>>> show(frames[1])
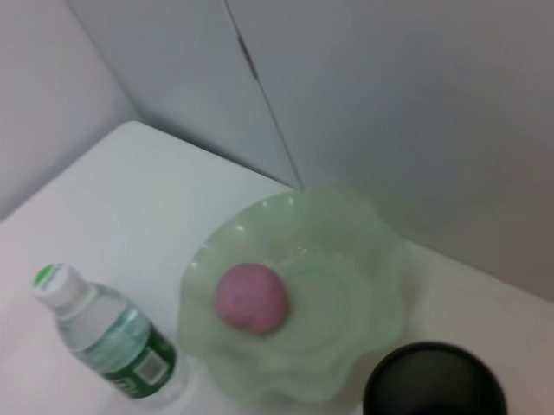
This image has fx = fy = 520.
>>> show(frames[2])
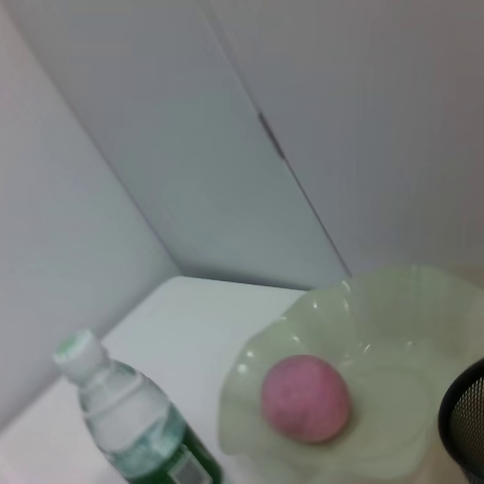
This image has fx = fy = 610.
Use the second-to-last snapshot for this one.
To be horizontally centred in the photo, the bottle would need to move right.
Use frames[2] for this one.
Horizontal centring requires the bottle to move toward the right.
